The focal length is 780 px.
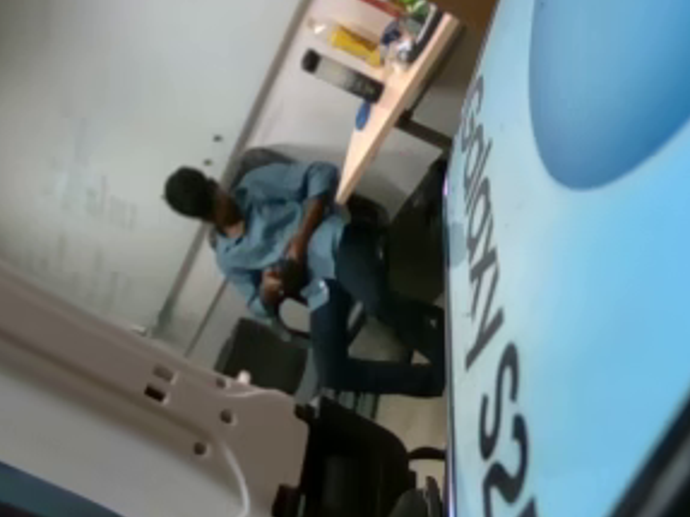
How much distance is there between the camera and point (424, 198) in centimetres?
238.3

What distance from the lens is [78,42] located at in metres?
2.445

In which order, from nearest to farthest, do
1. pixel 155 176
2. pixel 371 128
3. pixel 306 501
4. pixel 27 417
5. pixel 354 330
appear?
pixel 27 417, pixel 306 501, pixel 371 128, pixel 354 330, pixel 155 176

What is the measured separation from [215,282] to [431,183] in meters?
0.973

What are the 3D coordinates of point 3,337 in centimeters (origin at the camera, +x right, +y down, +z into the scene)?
(-11.8, 2.8, 29.7)

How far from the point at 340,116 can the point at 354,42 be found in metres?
0.297

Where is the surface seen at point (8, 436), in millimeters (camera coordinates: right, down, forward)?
(-121, 65, 308)

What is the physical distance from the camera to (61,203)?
2.870m

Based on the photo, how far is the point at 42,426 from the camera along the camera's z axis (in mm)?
304

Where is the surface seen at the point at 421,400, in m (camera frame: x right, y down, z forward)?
(0.257, 0.458, 2.525)

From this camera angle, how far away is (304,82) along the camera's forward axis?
92.02 inches

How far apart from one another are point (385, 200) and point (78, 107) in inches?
39.73

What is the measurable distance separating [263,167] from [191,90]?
0.316 metres

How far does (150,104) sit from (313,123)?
1.703 ft

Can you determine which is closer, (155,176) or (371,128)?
(371,128)

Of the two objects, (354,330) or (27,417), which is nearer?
(27,417)

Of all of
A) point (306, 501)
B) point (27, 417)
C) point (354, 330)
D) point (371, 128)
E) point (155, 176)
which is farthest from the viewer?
point (155, 176)

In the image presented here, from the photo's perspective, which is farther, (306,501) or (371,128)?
(371,128)

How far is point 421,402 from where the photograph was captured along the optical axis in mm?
2514

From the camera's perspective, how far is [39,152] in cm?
274.8

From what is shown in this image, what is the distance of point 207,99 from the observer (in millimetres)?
2467

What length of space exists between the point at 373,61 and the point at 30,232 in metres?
1.558

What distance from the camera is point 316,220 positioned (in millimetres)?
2444
